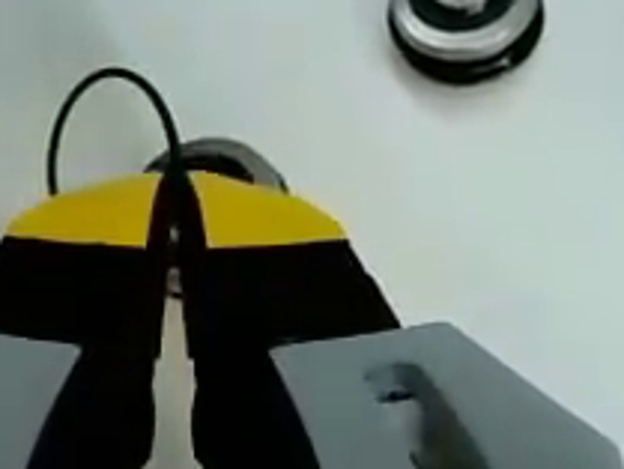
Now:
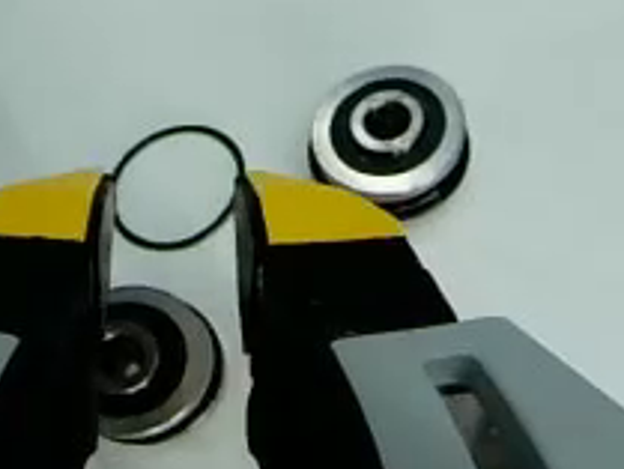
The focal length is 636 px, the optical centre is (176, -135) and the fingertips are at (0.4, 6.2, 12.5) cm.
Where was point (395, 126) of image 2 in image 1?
out of view
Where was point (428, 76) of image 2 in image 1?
out of view
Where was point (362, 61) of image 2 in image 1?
out of view
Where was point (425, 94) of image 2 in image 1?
out of view
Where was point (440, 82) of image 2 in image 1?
out of view
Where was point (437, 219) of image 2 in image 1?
[505, 87]
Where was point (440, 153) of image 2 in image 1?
[513, 12]
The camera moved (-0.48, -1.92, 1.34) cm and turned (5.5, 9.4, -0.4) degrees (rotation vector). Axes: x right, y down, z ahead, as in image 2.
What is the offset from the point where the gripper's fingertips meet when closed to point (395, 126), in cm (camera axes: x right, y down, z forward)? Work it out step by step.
Same point in image 1: out of view, so can't triangulate
Depth by eye ≈ 14.6 cm
Right of the camera ≈ 5.6 cm
Down from the camera ≈ 6.7 cm
Offset = (right, down, depth) − fingertips = (5.6, 6.7, 14.6) − (0.4, 6.2, 12.5) = (5.2, 0.5, 2.1) cm
If I closed now, would that point be between the fingertips? no
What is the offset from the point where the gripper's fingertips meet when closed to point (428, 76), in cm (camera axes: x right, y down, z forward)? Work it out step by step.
Same point in image 1: out of view, so can't triangulate
Depth by eye ≈ 15.7 cm
Right of the camera ≈ 6.9 cm
Down from the camera ≈ 5.7 cm
Offset = (right, down, depth) − fingertips = (6.9, 5.7, 15.7) − (0.4, 6.2, 12.5) = (6.5, -0.5, 3.2) cm
If I closed now, would that point be between the fingertips? no
